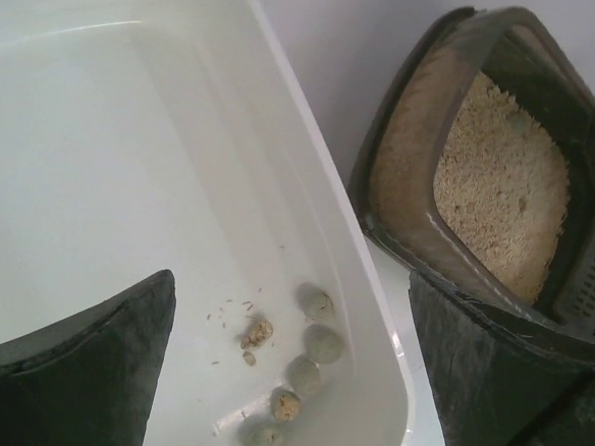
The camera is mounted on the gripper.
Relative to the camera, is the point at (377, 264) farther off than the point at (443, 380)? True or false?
true
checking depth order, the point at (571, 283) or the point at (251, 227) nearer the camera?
the point at (251, 227)
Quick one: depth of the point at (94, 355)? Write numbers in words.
nine centimetres
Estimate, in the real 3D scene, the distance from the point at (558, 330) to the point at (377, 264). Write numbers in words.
twenty centimetres
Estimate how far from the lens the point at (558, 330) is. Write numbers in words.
forty centimetres
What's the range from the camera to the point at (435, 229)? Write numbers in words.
thirty-two centimetres
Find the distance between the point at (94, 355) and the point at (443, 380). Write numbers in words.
nine centimetres
